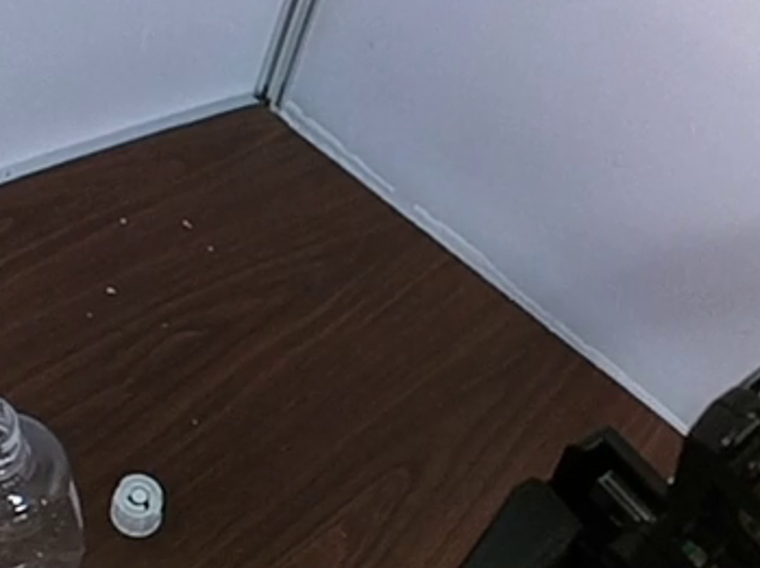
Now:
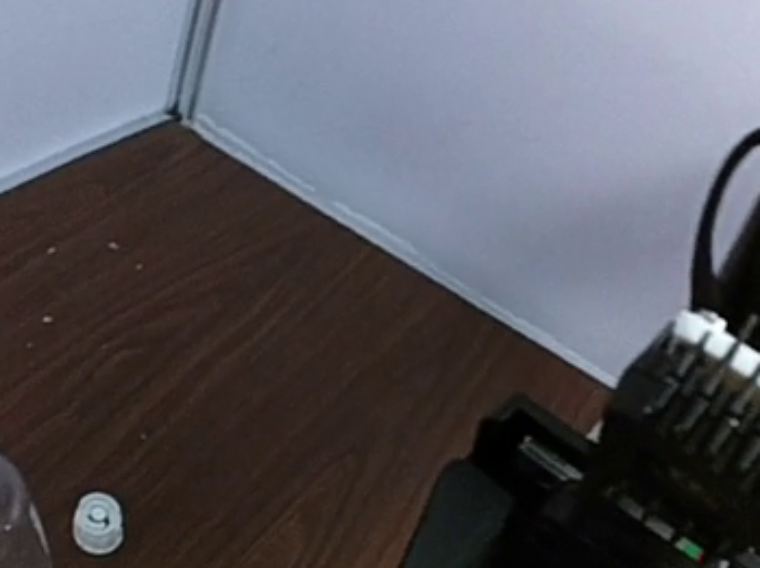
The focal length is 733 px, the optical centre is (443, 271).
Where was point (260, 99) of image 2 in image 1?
[351, 93]
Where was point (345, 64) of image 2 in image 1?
[442, 67]
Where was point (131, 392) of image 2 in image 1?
[188, 375]
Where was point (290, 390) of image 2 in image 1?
[351, 393]
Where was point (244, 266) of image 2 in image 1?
[318, 260]
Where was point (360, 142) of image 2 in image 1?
[449, 148]
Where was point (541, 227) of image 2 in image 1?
[623, 256]
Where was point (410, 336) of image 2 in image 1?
[479, 351]
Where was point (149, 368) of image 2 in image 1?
[209, 353]
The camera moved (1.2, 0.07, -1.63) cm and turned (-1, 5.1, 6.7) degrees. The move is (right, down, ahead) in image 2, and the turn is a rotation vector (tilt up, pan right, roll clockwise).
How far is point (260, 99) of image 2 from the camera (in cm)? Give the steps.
Match in image 1: (351, 93)
Lens distortion: too large to triangulate
Depth ≈ 83.8 cm
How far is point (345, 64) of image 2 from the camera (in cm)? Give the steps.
Match in image 1: (442, 67)
Lens distortion: too large to triangulate
Depth ≈ 77.2 cm
